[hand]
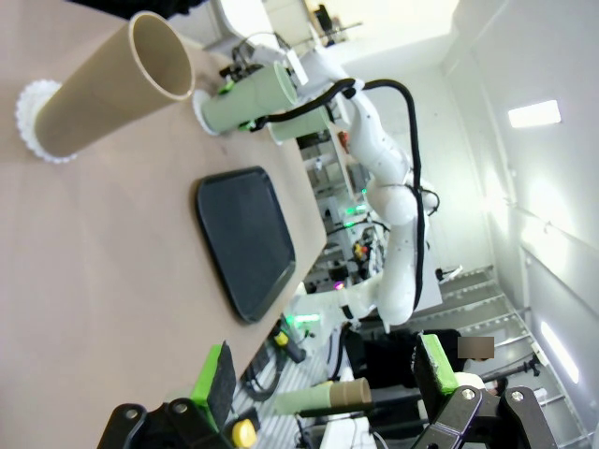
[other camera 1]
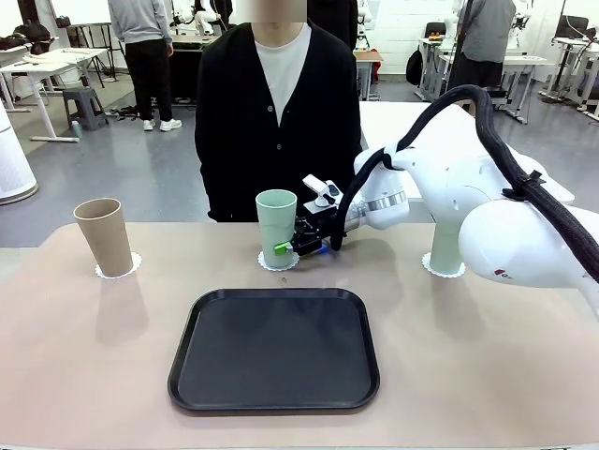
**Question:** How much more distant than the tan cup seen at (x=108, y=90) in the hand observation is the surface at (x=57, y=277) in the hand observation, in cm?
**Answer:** About 3.7 centimeters further away.

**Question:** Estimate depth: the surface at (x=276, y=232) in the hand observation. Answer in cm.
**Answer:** Its depth is about 79.4 centimeters.

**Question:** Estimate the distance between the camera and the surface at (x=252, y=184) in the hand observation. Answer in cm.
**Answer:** Looks like 72.6 centimeters.

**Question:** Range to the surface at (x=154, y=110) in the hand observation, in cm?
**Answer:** It's roughly 25.6 centimeters from the lens.

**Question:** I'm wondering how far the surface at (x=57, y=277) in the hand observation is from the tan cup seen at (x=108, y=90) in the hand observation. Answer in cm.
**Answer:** ~17.6 centimeters

